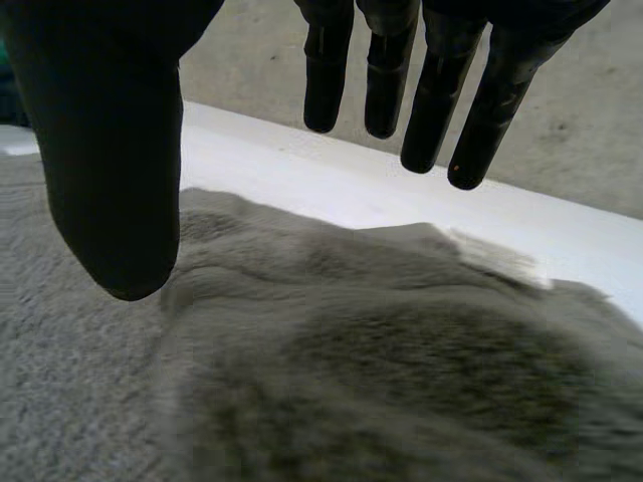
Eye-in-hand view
the point at <501, 203> range from camera: 39.0cm
deeper of the point at <336, 166> and the point at <534, 222>: the point at <336, 166>
the point at <470, 205> depth: 36.2cm
the point at <534, 222> → the point at <500, 179> length: 16.1cm
front-most of the point at <500, 179>, the point at <467, 192>: the point at <467, 192>
the point at <564, 182> camera distance: 45.5cm
